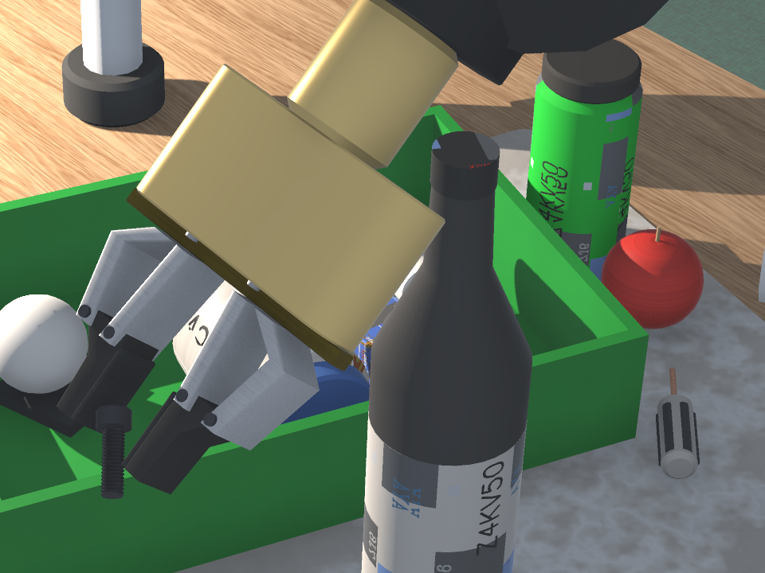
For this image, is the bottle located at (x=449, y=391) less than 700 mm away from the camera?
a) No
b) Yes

a

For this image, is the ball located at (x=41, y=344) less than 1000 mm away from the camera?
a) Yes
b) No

b

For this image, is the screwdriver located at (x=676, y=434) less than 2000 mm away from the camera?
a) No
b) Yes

b

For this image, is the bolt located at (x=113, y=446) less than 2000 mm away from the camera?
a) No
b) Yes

b

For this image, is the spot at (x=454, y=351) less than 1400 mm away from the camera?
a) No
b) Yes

b

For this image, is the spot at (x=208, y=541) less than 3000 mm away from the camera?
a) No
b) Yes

b

